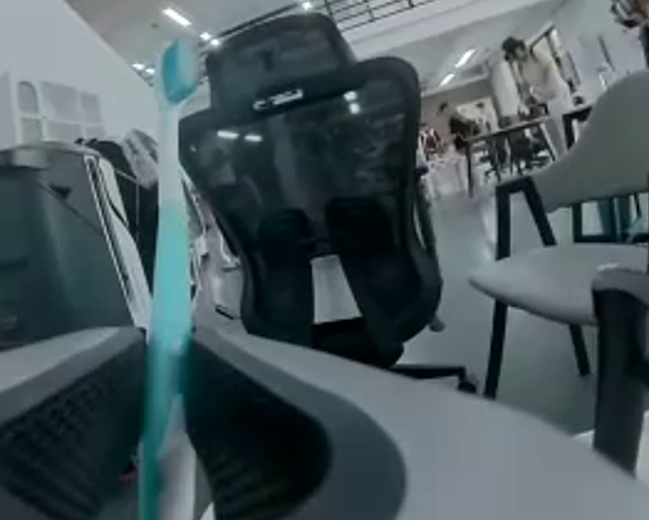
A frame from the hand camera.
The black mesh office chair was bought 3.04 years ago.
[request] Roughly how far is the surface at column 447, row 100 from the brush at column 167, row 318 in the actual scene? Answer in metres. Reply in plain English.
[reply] My estimate is 6.46 meters.
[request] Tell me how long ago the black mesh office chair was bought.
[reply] The black mesh office chair was bought 3.04 years ago.
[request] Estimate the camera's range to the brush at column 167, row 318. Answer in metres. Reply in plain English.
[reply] Close to 0.11 meters.
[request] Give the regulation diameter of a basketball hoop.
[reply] A regulation basketball hoop is 18 inches (about 46 cm) in diameter.
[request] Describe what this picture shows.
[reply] A gripper holds a teal and white toothbrush upright in a bright indoor workspace, with a black mesh office chair behind it and a light grey chair with dark legs to the right.
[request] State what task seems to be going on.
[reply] The gripper seems to be holding and moving a toothbrush.
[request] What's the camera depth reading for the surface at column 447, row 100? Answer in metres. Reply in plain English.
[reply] That's 5.75 meters.
